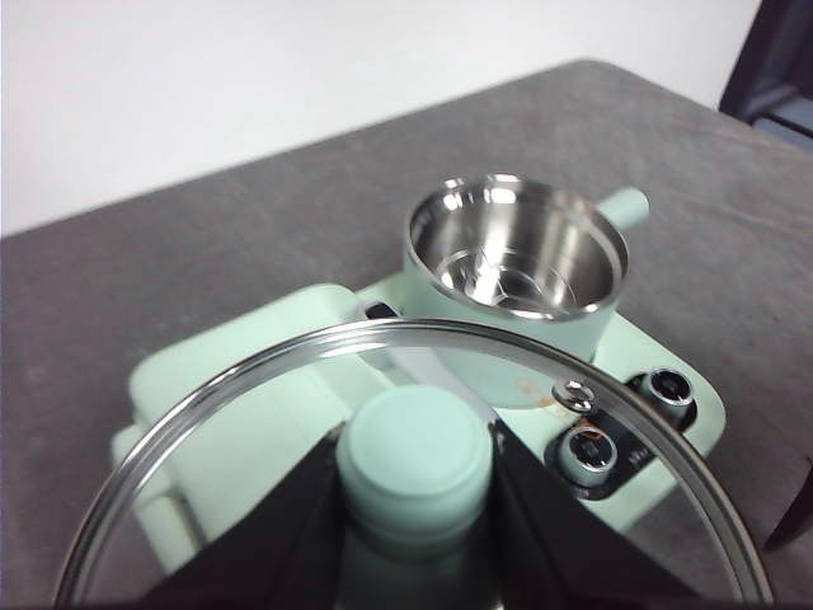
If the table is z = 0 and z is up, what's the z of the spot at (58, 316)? Its height is 0.0cm.
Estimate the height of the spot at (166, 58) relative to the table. It's 13.5cm up.
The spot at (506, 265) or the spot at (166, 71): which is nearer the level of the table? The spot at (506, 265) is lower.
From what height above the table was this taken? It's 38.7cm up.
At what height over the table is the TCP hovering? I'd estimate 28.0cm.
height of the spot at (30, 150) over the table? Its height is 7.6cm.
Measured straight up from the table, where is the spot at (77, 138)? Its height is 7.6cm.
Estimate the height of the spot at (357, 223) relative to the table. Its height is 0.0cm.
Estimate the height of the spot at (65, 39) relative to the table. Its height is 16.9cm.
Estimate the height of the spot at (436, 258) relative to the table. Its height is 11.5cm.
